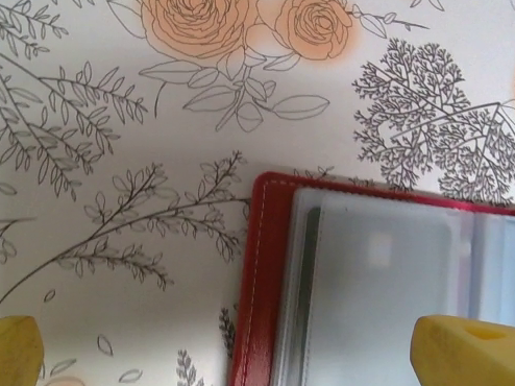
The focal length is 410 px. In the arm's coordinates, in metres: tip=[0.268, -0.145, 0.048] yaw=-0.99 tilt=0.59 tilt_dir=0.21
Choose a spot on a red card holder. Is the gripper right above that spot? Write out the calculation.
Red card holder: at (275, 188)
Spot straight below the gripper: (214, 301)
Error right in the image ≈ 0.021 m
Error up in the image ≈ 0.035 m
Image right, in the arm's axes = (cos(yaw), sin(yaw)) = (cos(-0.99), sin(-0.99)) = (0.549, -0.836)
Image up, in the arm's axes = (-sin(yaw), cos(yaw)) = (0.836, 0.549)
Move = error right * image right + error up * image up = 0.021 * (0.549, -0.836) + 0.035 * (0.836, 0.549) = (0.041, 0.002) m
Goal = tip + move = (0.268, -0.145) + (0.041, 0.002) = (0.309, -0.143) m
Length of the move = sqrt(0.041^2 + 0.002^2) = 0.041 m
Lined up (within 0.02 m)? 0.041 >= 0.02, so no
